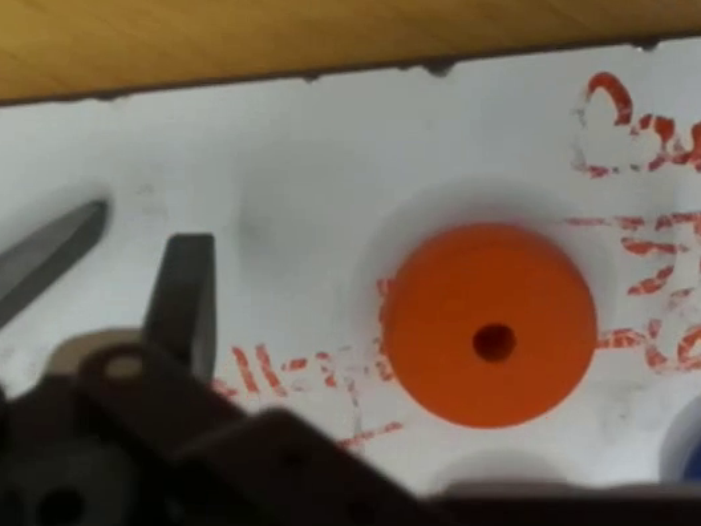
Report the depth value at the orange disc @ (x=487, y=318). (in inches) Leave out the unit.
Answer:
6.6
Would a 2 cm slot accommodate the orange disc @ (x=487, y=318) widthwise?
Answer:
No.
